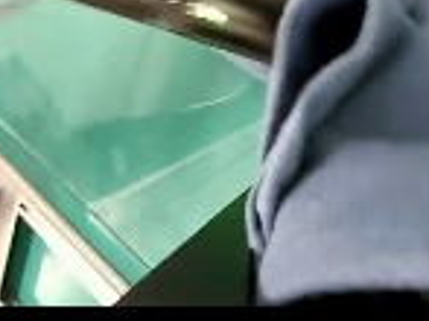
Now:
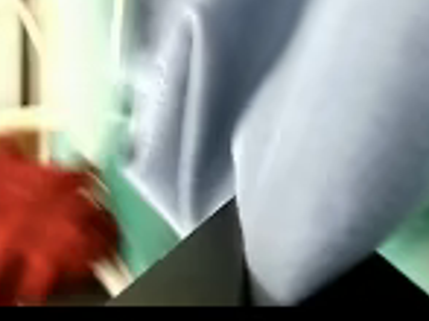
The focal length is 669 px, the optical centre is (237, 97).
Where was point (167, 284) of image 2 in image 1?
on the gripper
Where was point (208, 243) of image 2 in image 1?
on the gripper
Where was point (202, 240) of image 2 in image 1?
on the gripper
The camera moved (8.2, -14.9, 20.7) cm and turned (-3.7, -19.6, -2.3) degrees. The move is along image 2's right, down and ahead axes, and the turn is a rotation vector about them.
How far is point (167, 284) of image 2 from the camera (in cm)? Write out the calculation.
In image 1: it moves with the camera, so can't triangulate
Depth by eye ≈ 11.3 cm
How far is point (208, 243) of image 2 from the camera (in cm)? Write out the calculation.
In image 1: it moves with the camera, so can't triangulate
Depth by eye ≈ 13.0 cm
